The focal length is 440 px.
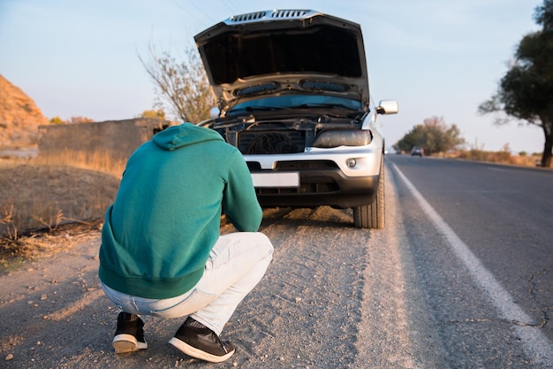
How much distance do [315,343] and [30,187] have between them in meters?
6.94

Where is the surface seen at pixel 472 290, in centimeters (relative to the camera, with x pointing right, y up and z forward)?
(139, -75, 315)

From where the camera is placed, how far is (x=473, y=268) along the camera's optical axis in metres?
3.72

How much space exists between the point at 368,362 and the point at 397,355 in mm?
177

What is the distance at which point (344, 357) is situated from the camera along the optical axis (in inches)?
85.0

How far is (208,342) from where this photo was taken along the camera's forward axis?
2.07 metres

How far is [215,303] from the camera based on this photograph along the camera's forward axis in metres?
2.11

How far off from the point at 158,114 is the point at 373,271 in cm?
1602

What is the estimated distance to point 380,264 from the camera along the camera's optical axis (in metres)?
3.79

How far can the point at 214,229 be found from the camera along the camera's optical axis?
1.97m

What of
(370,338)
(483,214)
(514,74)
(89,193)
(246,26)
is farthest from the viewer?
(514,74)

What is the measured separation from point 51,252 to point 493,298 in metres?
3.91

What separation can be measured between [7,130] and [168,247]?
34.5 metres

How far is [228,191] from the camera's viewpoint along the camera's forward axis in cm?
204

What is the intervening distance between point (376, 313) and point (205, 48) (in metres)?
4.42

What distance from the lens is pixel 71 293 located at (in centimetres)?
322

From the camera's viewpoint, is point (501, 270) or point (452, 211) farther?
point (452, 211)

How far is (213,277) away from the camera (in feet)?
6.57

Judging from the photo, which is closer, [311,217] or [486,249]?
[486,249]

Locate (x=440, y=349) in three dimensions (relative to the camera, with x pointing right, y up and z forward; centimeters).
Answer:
(83, -84, 225)

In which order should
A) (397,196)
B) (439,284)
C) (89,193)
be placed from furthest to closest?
(397,196) → (89,193) → (439,284)

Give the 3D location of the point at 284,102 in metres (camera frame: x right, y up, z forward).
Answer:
(0.11, 1.12, 6.07)

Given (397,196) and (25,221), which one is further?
(397,196)
